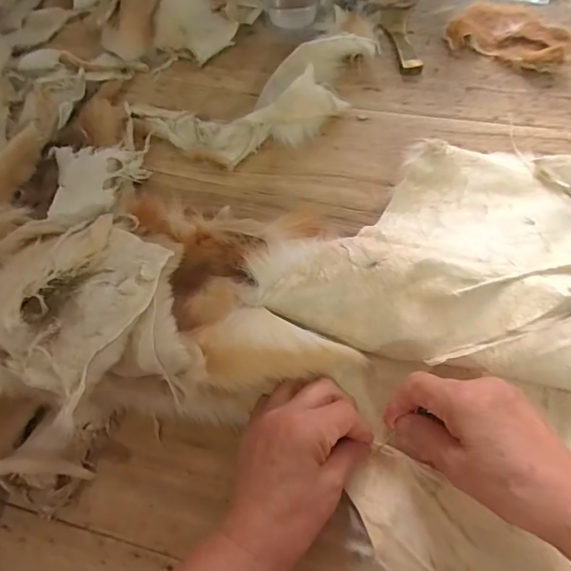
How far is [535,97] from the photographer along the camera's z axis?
468 mm

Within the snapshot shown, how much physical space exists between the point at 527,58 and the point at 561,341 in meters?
0.308

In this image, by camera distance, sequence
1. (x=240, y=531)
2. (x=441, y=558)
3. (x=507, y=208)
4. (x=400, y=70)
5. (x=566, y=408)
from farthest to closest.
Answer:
(x=400, y=70) > (x=507, y=208) > (x=566, y=408) > (x=441, y=558) > (x=240, y=531)

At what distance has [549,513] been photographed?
0.796 feet

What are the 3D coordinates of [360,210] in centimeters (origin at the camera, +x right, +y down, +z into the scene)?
(6.9, -6.9, 42.9)

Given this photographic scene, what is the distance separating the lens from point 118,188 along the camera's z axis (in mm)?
427

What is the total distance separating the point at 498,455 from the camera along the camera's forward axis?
260mm

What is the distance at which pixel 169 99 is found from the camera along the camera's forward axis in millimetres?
488

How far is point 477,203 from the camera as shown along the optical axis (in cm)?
41.5

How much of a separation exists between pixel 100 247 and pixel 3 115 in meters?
0.224

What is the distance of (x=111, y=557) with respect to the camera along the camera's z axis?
1.083ft

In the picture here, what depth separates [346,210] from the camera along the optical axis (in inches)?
16.93

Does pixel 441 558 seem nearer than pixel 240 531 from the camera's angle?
No

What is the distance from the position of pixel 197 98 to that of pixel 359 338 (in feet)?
1.046

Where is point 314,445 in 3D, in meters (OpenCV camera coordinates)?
(0.017, 0.095, 0.278)

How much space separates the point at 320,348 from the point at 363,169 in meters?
0.208

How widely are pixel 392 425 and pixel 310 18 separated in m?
0.441

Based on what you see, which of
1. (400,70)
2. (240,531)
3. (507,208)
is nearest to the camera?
(240,531)

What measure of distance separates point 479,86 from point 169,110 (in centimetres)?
31.7

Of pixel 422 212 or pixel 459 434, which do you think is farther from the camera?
pixel 422 212

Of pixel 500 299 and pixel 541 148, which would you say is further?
pixel 541 148

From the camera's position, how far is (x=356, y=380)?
360mm

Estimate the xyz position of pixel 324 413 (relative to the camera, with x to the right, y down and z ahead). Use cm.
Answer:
(2.5, 8.2, 29.8)
